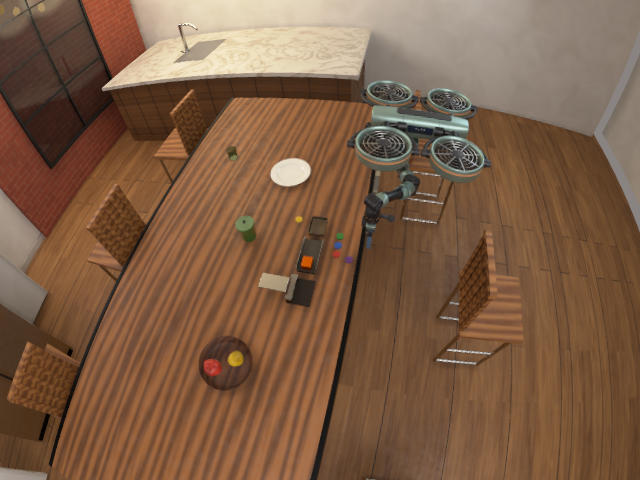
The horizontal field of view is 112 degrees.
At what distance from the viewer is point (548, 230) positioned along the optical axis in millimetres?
2750

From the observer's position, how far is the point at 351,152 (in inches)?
85.42

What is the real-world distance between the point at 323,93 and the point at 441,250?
1839mm

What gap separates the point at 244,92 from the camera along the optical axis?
3.108 meters

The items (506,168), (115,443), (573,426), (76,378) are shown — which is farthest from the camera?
(506,168)

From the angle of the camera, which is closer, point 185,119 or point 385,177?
point 185,119

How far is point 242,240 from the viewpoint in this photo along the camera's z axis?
70.81 inches

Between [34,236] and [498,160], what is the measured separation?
18.580 ft

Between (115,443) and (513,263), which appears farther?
(513,263)

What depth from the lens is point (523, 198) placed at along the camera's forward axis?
3000 millimetres

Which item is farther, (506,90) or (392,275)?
(506,90)

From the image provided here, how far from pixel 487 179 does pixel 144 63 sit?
443.6 centimetres

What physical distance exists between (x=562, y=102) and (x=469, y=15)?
185.2 cm

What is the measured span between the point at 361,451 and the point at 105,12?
224.54 inches

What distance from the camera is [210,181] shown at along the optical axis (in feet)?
6.873

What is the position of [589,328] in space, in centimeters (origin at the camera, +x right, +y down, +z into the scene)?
(238.3, 78.3, 213.4)

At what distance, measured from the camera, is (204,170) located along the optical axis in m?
2.165

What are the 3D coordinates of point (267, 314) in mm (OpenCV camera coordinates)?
(-253, 359, 1538)

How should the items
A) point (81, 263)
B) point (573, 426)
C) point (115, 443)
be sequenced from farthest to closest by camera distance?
1. point (81, 263)
2. point (573, 426)
3. point (115, 443)

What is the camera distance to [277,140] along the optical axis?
2.295 meters

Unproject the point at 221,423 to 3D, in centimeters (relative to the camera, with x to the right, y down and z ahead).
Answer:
(-43.3, 80.6, 124.0)

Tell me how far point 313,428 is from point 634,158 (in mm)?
5098

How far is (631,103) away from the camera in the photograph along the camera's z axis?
9.453 feet
